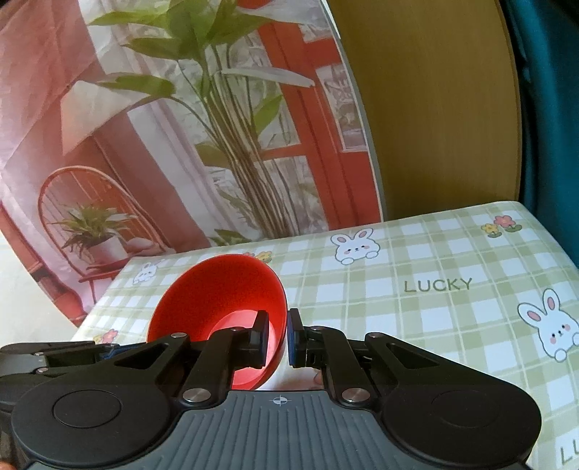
- point [309, 378] camera range: 0.272 meters.
- estimated depth of point [110, 286]: 0.596 meters.
- point [351, 304] compared to point [180, 112], nearer: Point [351, 304].
- farthest of point [362, 271] and point [280, 199]: Point [280, 199].
- depth reading for point [507, 200]: 0.397 meters.
